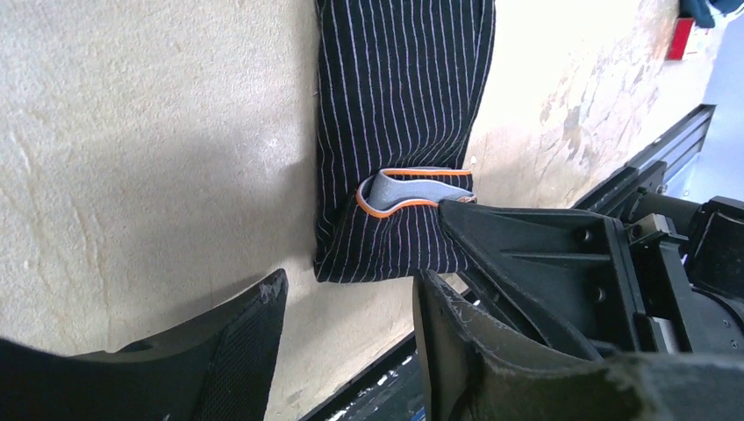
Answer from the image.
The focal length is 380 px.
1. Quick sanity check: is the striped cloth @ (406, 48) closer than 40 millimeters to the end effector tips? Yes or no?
no
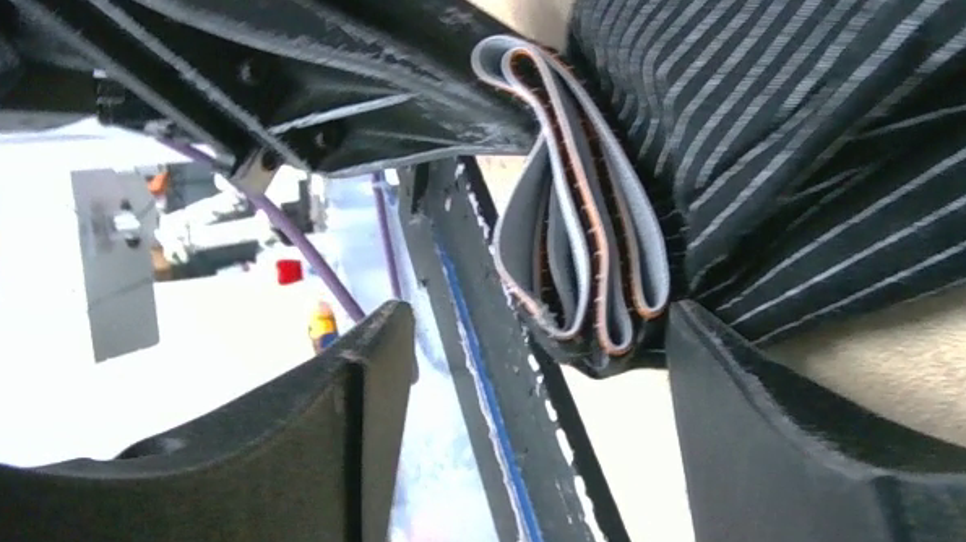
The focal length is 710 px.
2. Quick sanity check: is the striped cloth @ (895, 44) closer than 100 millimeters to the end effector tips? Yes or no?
yes
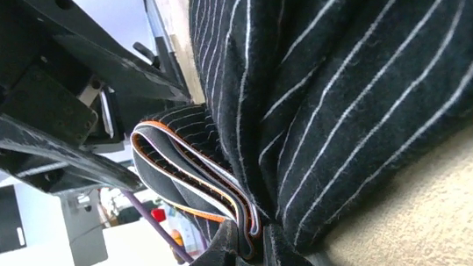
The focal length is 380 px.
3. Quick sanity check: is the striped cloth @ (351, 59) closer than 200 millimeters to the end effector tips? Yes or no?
yes
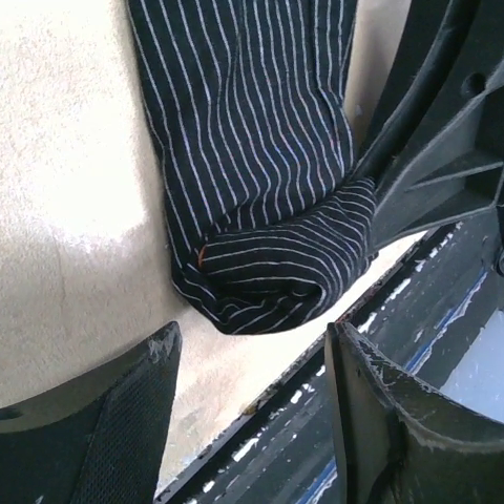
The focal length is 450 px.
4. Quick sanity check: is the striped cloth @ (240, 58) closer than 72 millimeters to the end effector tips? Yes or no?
no
